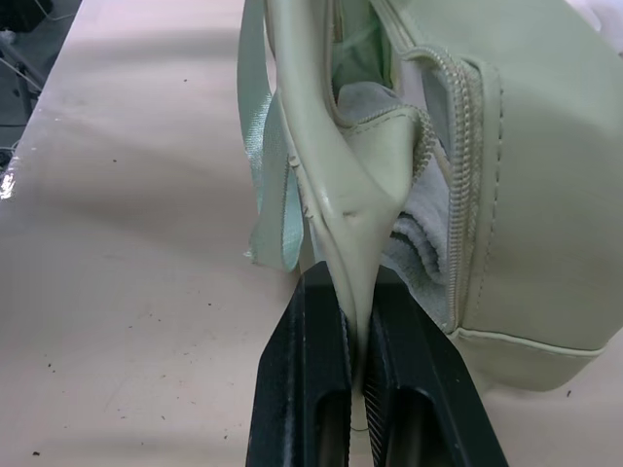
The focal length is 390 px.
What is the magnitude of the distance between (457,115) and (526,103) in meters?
0.02

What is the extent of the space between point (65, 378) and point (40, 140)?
0.19 m

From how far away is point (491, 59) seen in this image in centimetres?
8.5

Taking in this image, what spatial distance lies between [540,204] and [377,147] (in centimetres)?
4.1

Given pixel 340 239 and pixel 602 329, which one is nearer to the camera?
pixel 340 239

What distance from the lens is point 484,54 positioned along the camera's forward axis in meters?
0.09

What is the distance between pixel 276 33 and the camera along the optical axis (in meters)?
0.08

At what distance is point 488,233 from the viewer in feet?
0.29

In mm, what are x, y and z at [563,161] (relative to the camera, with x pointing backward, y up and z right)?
(-84, 16, 57)

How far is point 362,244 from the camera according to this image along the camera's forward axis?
0.07 m

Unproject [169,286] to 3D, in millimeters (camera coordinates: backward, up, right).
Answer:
(-210, -29, -75)

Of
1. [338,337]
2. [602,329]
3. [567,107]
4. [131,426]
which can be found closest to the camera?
[338,337]

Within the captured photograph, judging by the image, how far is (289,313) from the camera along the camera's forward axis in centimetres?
6.8

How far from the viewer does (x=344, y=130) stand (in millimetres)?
87

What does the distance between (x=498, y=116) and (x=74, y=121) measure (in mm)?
316

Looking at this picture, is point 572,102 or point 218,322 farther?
point 218,322

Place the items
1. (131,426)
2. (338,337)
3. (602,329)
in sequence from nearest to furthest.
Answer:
(338,337) < (602,329) < (131,426)

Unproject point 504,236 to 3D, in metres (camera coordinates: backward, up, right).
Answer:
(-0.090, -0.001, 0.047)

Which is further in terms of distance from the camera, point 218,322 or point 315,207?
point 218,322

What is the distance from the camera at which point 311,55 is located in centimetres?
8.1

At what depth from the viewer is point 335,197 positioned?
0.07 metres
